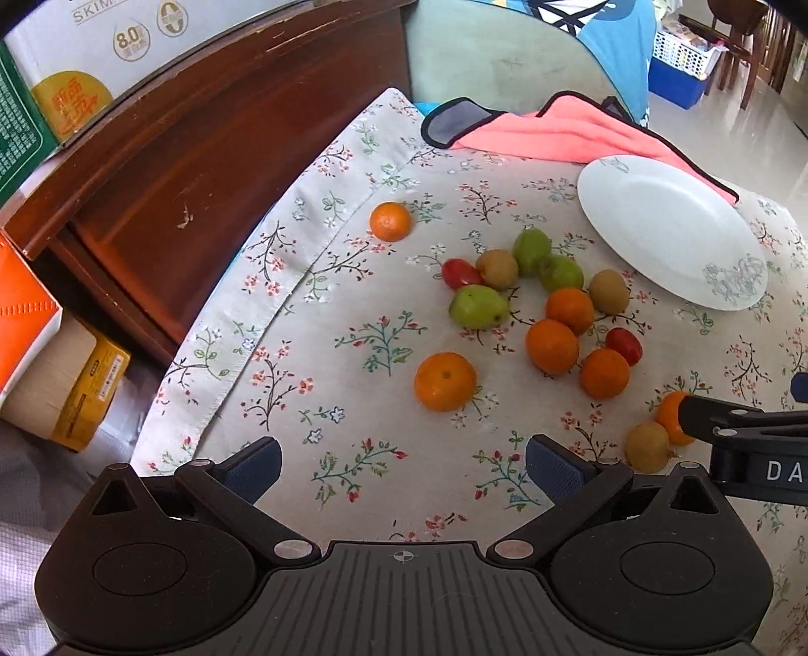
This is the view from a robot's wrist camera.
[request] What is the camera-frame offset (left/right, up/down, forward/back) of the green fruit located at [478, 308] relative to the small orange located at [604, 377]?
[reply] 6.8 centimetres to the left / 4.0 centimetres up / 3.0 centimetres forward
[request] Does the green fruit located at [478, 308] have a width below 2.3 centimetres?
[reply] Nope
